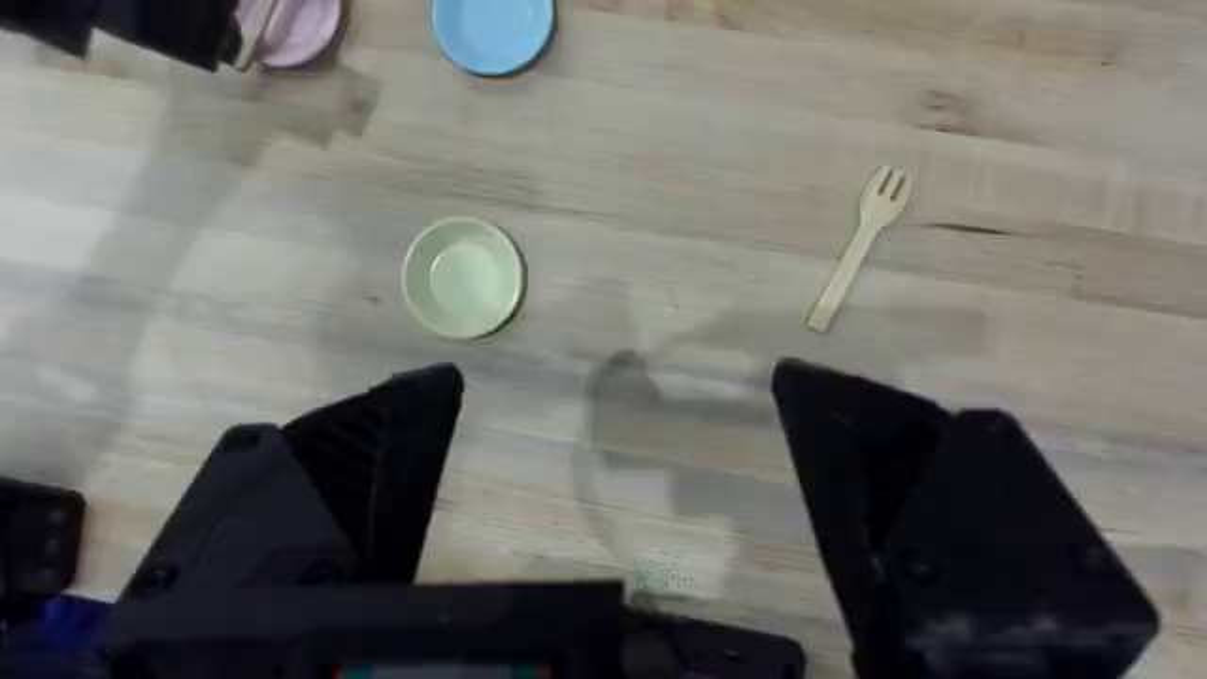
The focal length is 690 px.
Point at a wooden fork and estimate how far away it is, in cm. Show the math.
Position in the image: (859, 248)
Endpoints: (818, 331), (898, 169)
Apparent size = √((898 − 818)² + (331 − 169)²) = 181 px
Actual size ≈ 11.4 cm
Depth = focal length × actual size ÷ apparent size = 690 × 11.4 ÷ 181 = 43.5 cm
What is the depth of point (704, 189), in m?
0.446
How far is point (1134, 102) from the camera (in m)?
0.425
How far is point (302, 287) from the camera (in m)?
0.464
